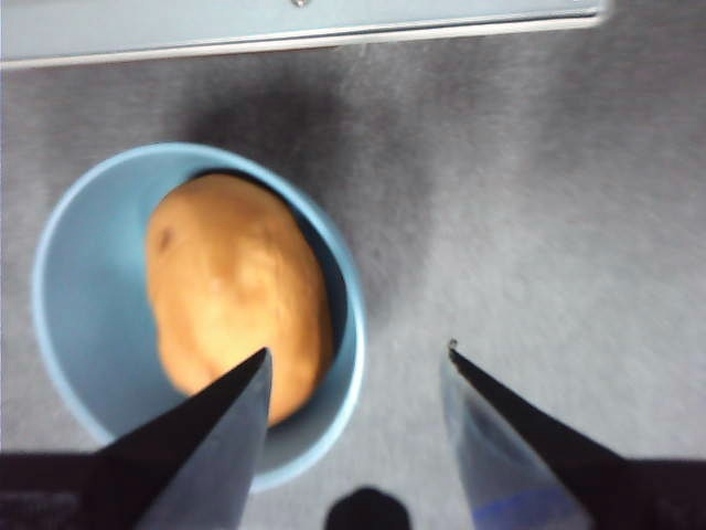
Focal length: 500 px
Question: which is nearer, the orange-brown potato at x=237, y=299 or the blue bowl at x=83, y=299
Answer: the orange-brown potato

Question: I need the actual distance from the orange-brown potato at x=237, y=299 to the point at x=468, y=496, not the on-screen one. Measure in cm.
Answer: 9.2cm

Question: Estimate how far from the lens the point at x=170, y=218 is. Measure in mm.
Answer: 176mm

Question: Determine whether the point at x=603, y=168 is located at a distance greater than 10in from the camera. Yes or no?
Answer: no

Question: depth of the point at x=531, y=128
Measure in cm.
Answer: 19.0cm

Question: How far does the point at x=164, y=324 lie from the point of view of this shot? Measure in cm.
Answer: 17.6cm

